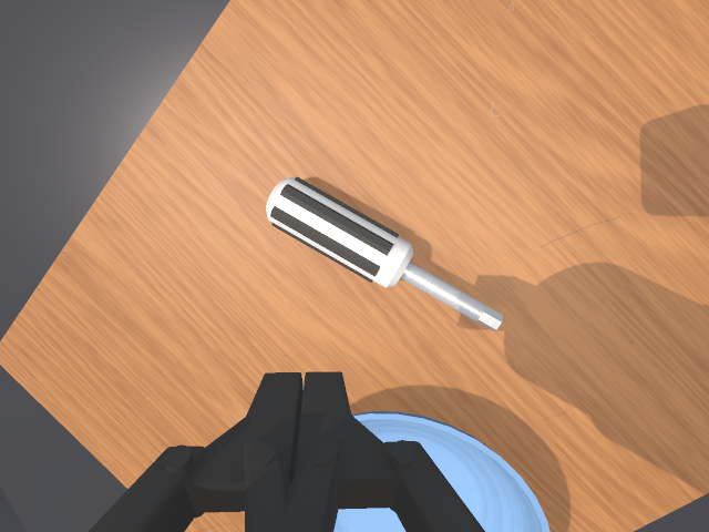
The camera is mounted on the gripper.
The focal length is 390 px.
Q1. In the actual world, the spot at column 706, row 139 is how far from the screwdriver seen at column 361, row 245?
A1. roughly 14.7 centimeters

Q2. Would you say the spot at column 158, row 234 or the spot at column 566, row 274 is farther from the camera?
A2. the spot at column 158, row 234

Q3. Range to the screwdriver seen at column 361, row 245?
A3. roughly 17.4 centimeters

Q4. Tell me the distance between the spot at column 472, row 270 and the spot at column 160, row 418.
A4. roughly 21.5 centimeters

